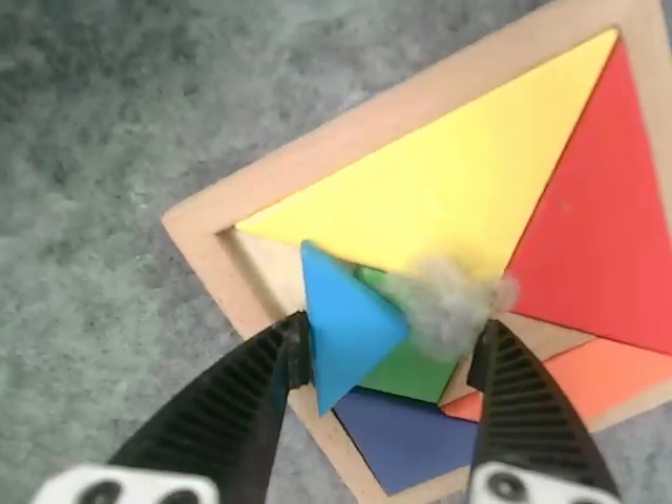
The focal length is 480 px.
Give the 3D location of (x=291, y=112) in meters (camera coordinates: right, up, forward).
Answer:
(-0.010, 0.033, 0.118)

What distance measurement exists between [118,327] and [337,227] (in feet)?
0.225

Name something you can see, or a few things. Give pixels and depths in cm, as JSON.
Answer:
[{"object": "tilted blue triangle", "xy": [347, 320], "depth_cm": 12.0}]

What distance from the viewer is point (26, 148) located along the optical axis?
0.115 meters

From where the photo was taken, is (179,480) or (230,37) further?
(230,37)

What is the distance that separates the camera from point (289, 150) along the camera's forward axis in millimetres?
113

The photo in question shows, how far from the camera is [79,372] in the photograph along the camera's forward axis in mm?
138

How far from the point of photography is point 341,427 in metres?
0.143

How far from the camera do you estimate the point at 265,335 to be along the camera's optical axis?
0.112 metres

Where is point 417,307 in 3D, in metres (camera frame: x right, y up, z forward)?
(0.022, -0.016, 0.121)

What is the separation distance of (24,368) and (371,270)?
0.102 metres

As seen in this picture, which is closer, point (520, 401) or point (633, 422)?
point (520, 401)

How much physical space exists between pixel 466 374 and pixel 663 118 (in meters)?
0.084

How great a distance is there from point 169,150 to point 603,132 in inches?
4.22

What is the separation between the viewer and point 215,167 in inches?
4.75

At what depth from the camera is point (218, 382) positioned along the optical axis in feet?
0.319

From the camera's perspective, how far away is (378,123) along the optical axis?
112 millimetres
